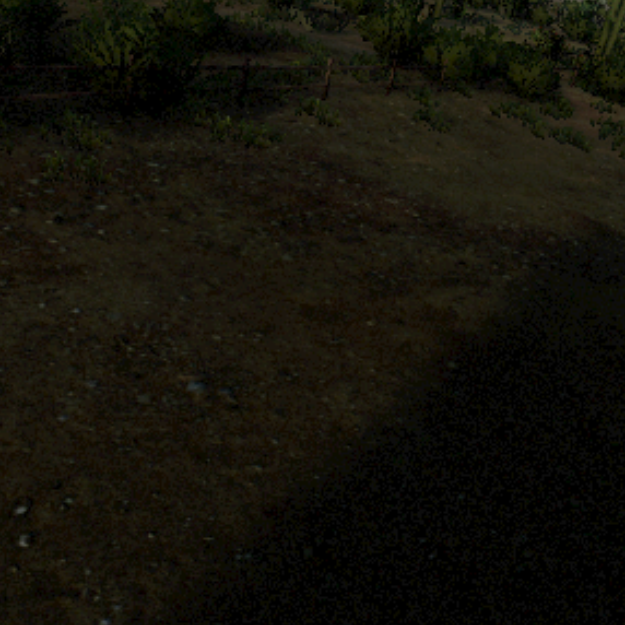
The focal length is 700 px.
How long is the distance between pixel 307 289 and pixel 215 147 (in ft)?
17.1

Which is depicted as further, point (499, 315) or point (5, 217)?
point (5, 217)

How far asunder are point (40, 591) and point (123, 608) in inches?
18.7

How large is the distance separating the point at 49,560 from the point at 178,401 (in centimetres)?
159

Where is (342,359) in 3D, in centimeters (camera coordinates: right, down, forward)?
(33, 43, 683)

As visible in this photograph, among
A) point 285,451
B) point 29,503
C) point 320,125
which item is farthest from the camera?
point 320,125

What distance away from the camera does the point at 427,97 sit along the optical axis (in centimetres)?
1779

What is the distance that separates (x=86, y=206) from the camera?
9.23m

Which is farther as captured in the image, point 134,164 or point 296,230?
point 134,164

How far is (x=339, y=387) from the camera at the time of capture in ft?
21.0

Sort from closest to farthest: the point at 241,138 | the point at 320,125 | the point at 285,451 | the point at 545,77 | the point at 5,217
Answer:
the point at 285,451 < the point at 5,217 < the point at 241,138 < the point at 320,125 < the point at 545,77

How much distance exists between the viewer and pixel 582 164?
16.5 meters

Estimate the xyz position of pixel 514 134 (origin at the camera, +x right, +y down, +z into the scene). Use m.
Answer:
(5.34, -4.72, 17.50)

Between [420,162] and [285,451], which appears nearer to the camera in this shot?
[285,451]

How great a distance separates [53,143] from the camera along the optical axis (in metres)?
11.1

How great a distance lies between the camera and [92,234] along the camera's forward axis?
8448mm

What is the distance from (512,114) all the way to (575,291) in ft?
38.3

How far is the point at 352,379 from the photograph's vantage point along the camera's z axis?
6.56 metres

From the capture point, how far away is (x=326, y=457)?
566 cm

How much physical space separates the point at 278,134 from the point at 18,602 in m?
9.59

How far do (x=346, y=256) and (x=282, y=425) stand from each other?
3.44 metres

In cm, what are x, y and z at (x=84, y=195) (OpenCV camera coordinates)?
(-272, -150, 942)

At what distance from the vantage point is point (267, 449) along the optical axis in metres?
5.65
